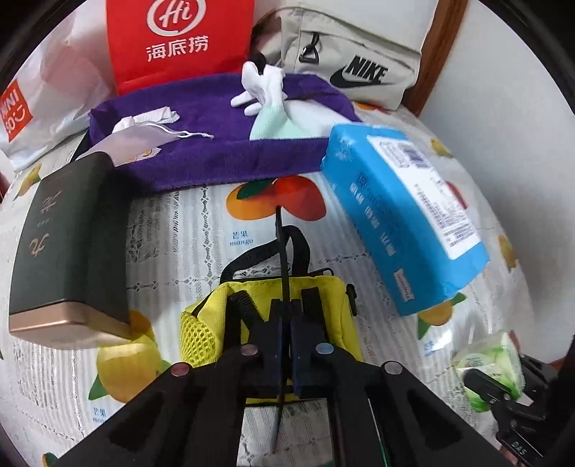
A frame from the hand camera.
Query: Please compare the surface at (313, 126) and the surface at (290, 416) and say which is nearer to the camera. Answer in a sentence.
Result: The surface at (290, 416) sits closer.
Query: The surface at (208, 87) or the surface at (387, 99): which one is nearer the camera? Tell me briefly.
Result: The surface at (208, 87).
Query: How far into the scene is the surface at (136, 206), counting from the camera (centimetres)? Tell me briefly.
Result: Around 15.6 cm.
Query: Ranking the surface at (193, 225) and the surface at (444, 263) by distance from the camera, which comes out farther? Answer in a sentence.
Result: The surface at (193, 225) is the farther one.
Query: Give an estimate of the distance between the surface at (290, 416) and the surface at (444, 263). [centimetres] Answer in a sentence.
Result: They're about 13.0 cm apart.
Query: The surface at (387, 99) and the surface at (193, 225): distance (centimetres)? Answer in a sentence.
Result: I get 44.0 cm.
